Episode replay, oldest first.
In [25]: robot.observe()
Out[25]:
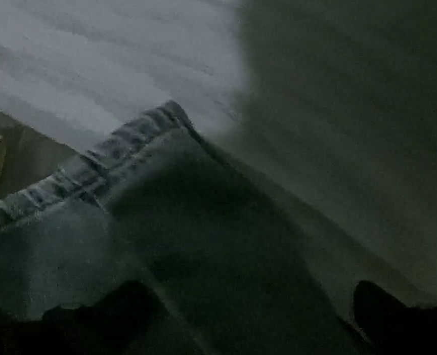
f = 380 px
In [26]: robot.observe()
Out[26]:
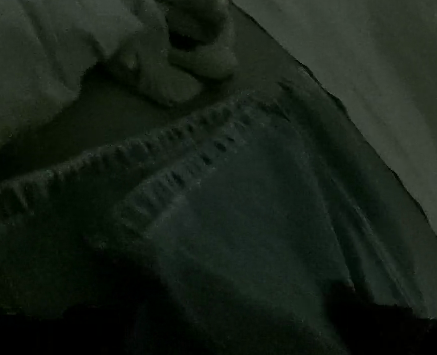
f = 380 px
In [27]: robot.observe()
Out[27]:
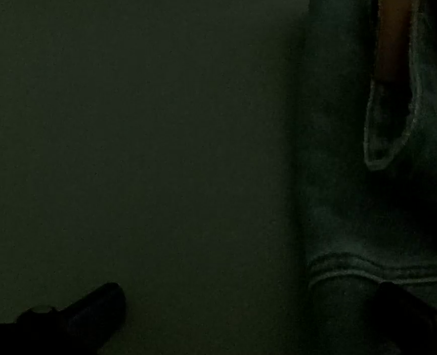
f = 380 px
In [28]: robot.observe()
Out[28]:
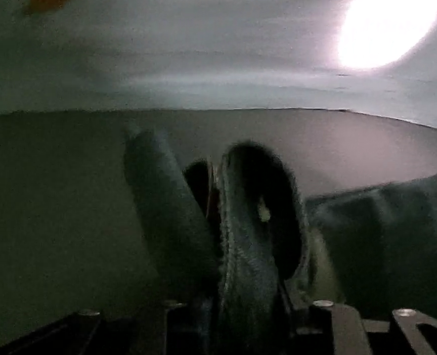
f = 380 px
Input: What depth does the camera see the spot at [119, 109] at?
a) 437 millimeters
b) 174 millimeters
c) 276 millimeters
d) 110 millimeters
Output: a
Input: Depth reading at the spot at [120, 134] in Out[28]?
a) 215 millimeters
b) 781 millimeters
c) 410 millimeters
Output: c
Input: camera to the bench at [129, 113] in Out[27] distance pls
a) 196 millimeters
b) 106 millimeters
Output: a
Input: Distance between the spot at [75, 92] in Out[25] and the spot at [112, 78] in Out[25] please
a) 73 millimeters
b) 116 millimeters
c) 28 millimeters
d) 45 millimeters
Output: c
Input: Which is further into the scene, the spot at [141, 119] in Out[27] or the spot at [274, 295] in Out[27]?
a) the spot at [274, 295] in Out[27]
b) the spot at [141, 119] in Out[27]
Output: b
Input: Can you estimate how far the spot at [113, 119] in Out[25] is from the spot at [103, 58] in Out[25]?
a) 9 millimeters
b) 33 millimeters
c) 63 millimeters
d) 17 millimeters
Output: b
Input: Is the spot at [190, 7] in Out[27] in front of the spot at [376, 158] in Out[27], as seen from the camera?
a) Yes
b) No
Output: b
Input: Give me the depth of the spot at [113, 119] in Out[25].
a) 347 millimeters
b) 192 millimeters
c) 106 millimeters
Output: b
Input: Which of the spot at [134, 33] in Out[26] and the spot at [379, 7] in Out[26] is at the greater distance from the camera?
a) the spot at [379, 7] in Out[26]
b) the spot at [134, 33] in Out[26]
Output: a
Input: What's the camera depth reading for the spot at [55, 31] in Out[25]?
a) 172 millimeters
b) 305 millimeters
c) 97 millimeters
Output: a
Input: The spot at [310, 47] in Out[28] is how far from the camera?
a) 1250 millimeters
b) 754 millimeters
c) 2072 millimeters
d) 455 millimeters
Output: d
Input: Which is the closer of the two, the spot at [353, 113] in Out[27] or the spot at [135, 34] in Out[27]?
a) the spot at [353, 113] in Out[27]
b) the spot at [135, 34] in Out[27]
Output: a
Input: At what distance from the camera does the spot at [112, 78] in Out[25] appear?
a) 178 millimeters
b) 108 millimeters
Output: a
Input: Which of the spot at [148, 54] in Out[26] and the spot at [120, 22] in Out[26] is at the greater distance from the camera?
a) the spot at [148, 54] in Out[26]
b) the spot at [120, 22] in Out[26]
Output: a
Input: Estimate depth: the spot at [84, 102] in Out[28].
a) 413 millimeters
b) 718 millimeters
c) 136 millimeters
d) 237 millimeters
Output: a
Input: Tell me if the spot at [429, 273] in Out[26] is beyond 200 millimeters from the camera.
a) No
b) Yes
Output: b
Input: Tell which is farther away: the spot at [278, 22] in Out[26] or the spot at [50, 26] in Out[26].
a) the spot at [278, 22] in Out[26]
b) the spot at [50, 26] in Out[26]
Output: a
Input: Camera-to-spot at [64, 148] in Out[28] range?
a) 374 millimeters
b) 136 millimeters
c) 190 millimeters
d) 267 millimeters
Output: a
